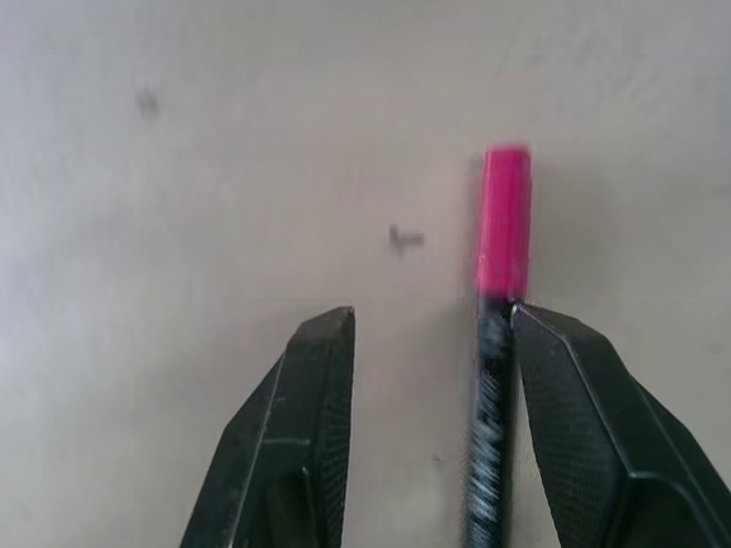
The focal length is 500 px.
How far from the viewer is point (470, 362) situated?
0.101 metres

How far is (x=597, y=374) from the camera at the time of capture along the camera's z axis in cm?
6.8

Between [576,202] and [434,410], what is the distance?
0.053m

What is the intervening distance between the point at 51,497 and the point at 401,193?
0.101m

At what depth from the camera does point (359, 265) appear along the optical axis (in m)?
0.107

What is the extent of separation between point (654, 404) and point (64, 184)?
12.4 cm

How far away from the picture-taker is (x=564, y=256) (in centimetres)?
10.3

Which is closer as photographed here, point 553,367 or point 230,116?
point 553,367

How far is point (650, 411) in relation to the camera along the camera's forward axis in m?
0.063

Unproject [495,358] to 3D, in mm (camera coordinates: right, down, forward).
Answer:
(28, 18, 109)

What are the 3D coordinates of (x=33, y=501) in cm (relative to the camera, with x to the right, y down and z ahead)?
(-7.3, 5.0, 11.0)

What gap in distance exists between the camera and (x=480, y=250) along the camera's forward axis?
11.6 cm

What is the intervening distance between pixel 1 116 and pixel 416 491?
126mm

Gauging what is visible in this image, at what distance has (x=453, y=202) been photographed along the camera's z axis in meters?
0.106

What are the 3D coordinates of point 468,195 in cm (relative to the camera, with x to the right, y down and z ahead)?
(2.2, -1.7, 10.6)

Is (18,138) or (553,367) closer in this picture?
(553,367)

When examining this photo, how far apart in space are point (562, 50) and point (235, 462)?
10.5cm

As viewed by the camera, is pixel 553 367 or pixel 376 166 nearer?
pixel 553 367

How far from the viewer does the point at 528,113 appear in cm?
10.7

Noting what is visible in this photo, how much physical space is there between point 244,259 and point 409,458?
5.4 centimetres

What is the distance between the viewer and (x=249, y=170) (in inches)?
4.30
